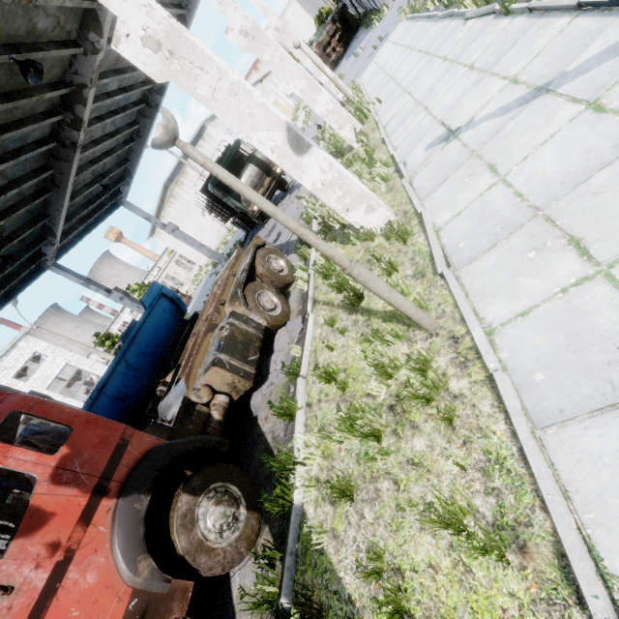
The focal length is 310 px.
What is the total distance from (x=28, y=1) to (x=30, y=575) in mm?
10200

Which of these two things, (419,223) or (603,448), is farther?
(419,223)

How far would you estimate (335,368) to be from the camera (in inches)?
192

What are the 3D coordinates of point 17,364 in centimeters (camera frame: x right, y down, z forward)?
(-2485, 466, 2638)

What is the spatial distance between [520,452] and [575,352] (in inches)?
33.8

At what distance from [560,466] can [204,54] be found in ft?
19.5

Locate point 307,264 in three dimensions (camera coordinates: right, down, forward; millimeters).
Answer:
(-66, -1236, 8508)

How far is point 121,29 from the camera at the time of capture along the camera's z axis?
162 inches

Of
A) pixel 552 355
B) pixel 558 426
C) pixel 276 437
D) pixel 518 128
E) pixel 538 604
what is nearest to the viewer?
pixel 538 604

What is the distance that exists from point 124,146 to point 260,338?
16142mm

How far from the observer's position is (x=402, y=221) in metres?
5.43

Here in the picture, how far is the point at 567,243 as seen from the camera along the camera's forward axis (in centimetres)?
281

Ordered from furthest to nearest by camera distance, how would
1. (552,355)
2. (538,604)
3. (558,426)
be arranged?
(552,355) → (558,426) → (538,604)

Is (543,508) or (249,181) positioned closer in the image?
(543,508)

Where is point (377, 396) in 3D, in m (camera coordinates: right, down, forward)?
(0.84, 1.07, 3.81)

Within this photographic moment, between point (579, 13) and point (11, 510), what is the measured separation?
36.8ft

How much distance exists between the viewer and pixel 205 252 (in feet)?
71.9

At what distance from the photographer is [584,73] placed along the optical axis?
143 inches

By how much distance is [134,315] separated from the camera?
52031mm

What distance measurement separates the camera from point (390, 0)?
2145 centimetres

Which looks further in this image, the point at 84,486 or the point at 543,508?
the point at 84,486

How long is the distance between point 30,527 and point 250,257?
20.0ft

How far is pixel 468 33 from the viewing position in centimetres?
727
